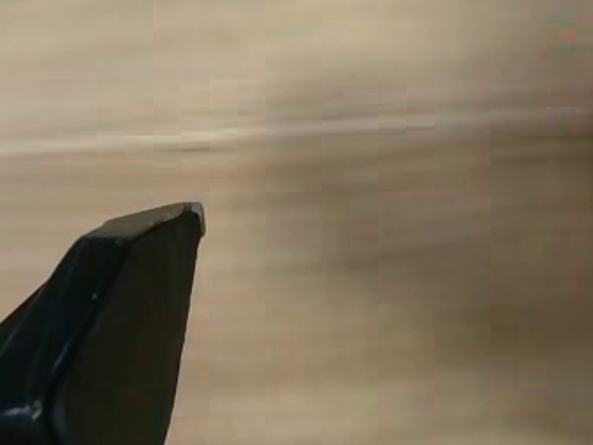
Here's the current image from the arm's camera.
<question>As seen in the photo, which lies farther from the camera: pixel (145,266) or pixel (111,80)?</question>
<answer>pixel (111,80)</answer>
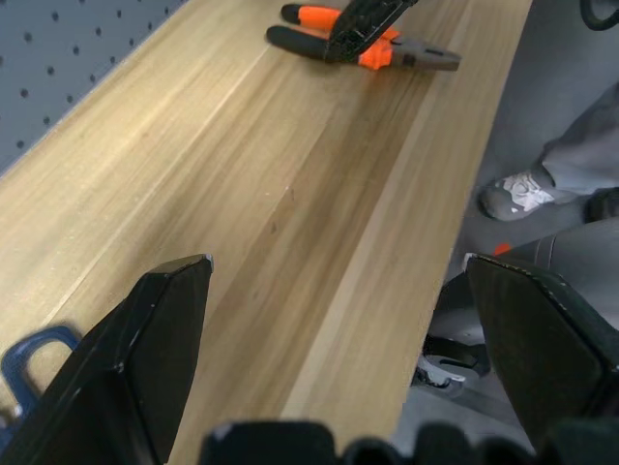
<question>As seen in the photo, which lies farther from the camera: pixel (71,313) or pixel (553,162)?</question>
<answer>pixel (553,162)</answer>
